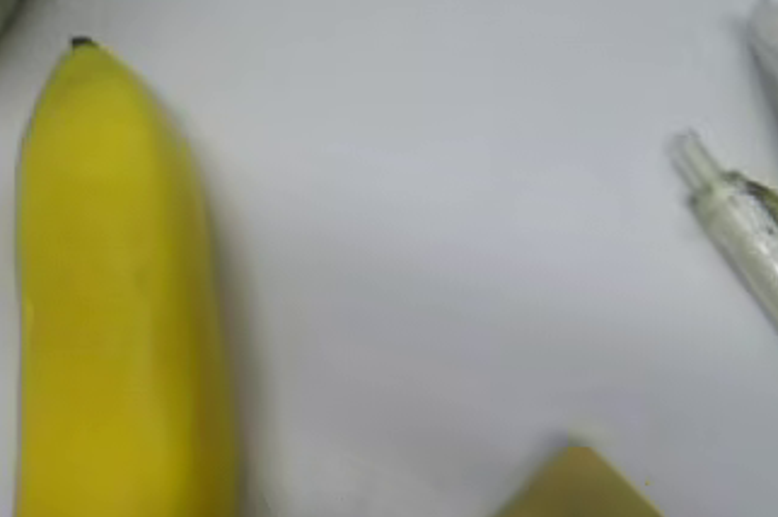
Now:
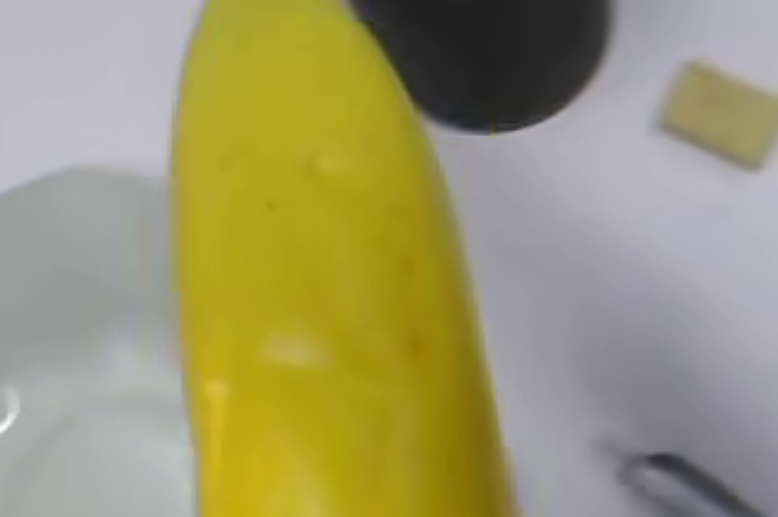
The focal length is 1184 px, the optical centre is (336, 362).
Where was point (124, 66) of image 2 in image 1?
out of view
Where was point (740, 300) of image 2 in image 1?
out of view
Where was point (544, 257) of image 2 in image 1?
out of view
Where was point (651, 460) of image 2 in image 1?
out of view
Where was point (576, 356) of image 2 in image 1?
out of view
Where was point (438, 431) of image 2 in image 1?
moved
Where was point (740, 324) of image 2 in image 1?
out of view
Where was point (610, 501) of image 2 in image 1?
out of view
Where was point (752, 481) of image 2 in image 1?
out of view
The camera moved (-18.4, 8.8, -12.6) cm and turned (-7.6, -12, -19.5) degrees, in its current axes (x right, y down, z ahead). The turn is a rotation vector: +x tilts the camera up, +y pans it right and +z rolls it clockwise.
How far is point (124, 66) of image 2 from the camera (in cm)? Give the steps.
Same point in image 1: out of view, so can't triangulate
Estimated depth ≈ 39.8 cm
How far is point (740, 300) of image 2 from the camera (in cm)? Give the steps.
Same point in image 1: out of view, so can't triangulate
Estimated depth ≈ 34.8 cm
